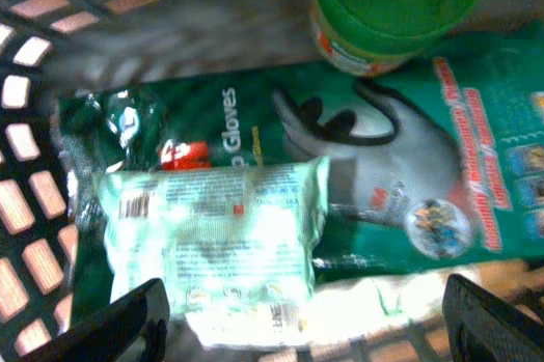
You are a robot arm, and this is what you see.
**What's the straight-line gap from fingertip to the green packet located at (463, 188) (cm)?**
about 12.7 cm

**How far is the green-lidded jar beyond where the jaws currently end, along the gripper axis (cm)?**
about 6.8 cm

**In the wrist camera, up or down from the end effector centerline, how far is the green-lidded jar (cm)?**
6.8 cm up

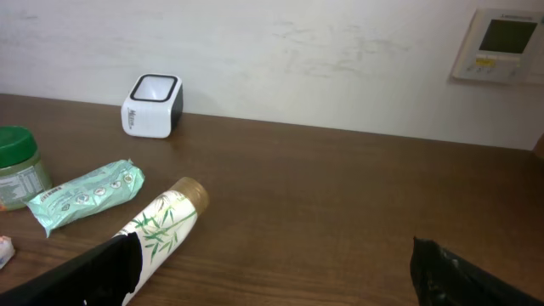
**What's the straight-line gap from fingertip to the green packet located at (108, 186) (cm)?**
about 30.9 cm

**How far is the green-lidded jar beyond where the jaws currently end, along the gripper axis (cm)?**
about 20.4 cm

